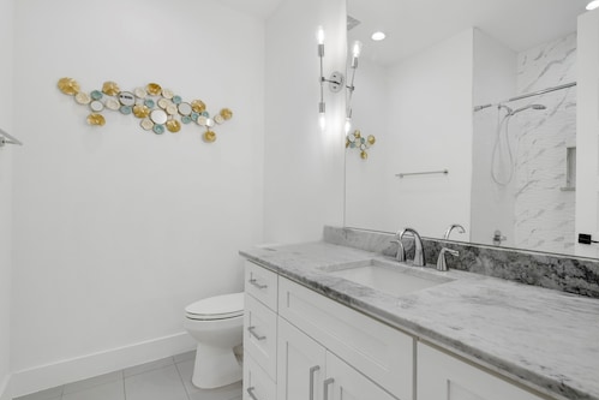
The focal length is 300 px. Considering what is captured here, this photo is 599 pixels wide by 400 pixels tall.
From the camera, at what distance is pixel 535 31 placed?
926mm

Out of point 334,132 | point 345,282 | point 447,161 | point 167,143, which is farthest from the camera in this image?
point 167,143

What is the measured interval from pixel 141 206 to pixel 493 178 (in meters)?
2.10

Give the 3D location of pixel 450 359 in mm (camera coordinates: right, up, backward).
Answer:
(297, -311, -568)

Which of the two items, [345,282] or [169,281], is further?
[169,281]

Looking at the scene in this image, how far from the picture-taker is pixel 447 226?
1.22 meters

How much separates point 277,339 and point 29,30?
2196 mm

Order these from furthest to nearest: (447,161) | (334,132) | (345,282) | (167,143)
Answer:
(167,143), (334,132), (447,161), (345,282)

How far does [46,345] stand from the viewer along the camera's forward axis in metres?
1.92

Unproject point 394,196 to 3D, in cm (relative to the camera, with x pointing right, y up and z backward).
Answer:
(49, 2, -150)

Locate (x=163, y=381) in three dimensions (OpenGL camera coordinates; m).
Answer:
(-0.81, -1.10, -1.93)

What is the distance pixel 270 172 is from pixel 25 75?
154 centimetres

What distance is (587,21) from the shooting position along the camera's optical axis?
2.66 ft

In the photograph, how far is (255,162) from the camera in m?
2.58

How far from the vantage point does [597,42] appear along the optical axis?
2.64 ft

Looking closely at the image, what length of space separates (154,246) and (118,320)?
50 centimetres

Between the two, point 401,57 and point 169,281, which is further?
point 169,281

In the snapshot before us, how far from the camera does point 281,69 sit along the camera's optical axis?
2364mm

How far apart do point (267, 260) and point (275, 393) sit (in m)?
0.51

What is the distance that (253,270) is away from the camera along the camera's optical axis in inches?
56.6

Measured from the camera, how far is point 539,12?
928mm

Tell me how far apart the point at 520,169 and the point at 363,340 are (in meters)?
0.75

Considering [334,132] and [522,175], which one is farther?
[334,132]
